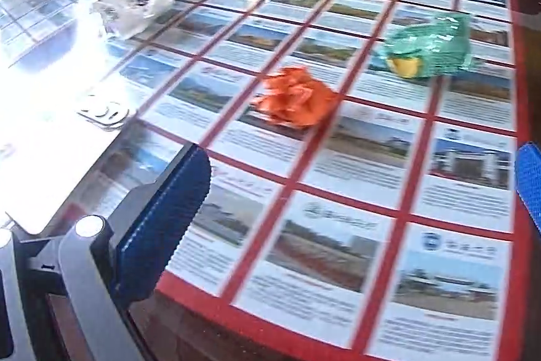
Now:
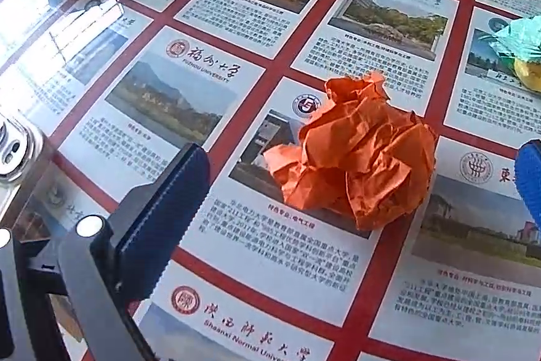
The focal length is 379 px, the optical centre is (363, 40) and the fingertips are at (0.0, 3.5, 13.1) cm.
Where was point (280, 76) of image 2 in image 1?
[262, 78]
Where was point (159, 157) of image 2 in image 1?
[200, 115]
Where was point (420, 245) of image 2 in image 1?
[329, 144]
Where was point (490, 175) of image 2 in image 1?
[370, 116]
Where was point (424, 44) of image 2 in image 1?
[341, 61]
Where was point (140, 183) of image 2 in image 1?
[190, 127]
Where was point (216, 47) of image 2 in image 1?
[228, 68]
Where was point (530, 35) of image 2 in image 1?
[388, 44]
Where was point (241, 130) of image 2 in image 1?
[242, 101]
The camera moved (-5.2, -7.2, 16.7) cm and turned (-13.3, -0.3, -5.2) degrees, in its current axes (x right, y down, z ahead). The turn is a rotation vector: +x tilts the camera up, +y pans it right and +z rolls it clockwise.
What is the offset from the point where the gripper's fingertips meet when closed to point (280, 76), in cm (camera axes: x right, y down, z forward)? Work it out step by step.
Match in image 1: (262, 78)
Lens distortion: small
With the camera's turn undone = (262, 78) rotated by (13.3, 0.3, 5.2) degrees = (264, -20)
Shift in y = -20 - 76 = -96 px
Pixels from centre = -20 - 40 = -60 px
Depth = (focal length × move down - pixels from centre × move ahead) / shift = (379 × (-7.2) - (-60) × 16.7) / (-96) = (-2728.8 - (-1002)) / (-96) = -1726.8 / (-96) = 18.0 cm
Right of the camera = (x - centre x) × depth / focal length = (280 - 363) × 18.0 / 379 = -3.9 cm
Down from the camera = (y - centre y) × depth / focal length = (76 - 40) × 18.0 / 379 = 1.7 cm
Offset = (right, down, depth) - fingertips = (-3.9, 1.7, 18.0) - (0.0, 3.5, 13.1) = (-3.9, -1.8, 4.9) cm
Between the fingers? no
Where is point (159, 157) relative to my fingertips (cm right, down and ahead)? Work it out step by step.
Match in image 1: (200, 115)
Lens distortion: large, but it mostly cancels out here
With the camera's turn undone = (200, 115) rotated by (13.3, 0.3, 5.2) degrees = (203, 11)
Shift in y = 11 - 157 = -146 px
Pixels from centre = 11 - 40 = -29 px
Depth = (focal length × move down - pixels from centre × move ahead) / shift = (379 × (-7.2) - (-29) × 16.7) / (-146) = (-2728.8 - (-484.3)) / (-146) = -2244.5 / (-146) = 15.4 cm
Right of the camera ≈ -9.6 cm
Down from the camera ≈ 5.5 cm
Offset = (right, down, depth) - fingertips = (-9.6, 5.5, 15.4) - (0.0, 3.5, 13.1) = (-9.6, 2.0, 2.3) cm
Between the fingers? no
